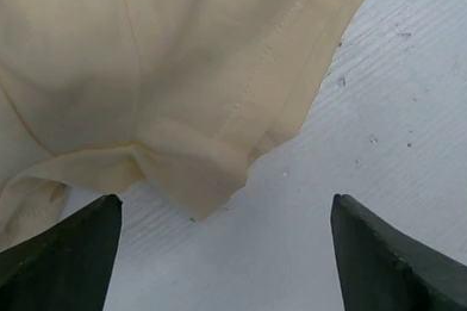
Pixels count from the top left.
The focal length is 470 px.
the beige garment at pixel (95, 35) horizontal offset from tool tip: left: 3.6cm
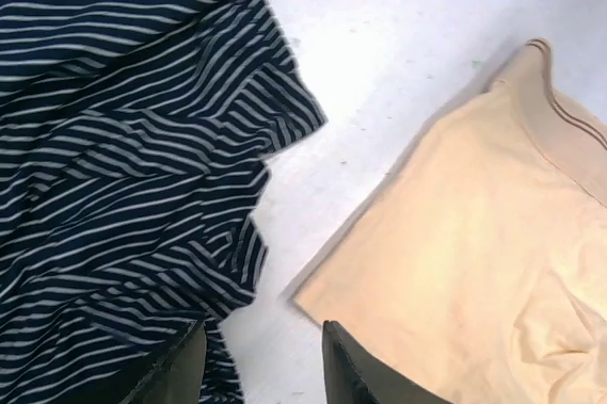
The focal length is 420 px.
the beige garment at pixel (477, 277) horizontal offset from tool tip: right: 12.5cm
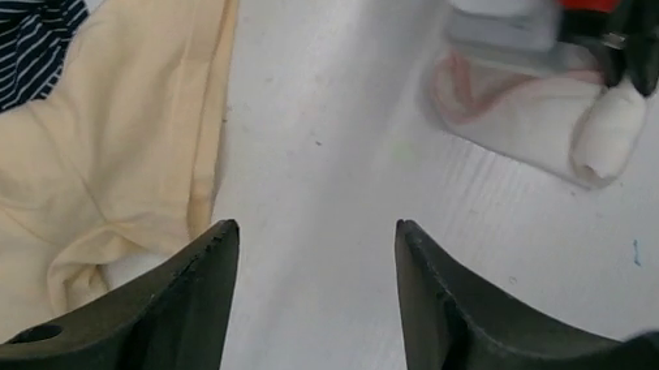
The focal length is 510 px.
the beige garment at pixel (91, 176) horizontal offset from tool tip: left: 12.7cm
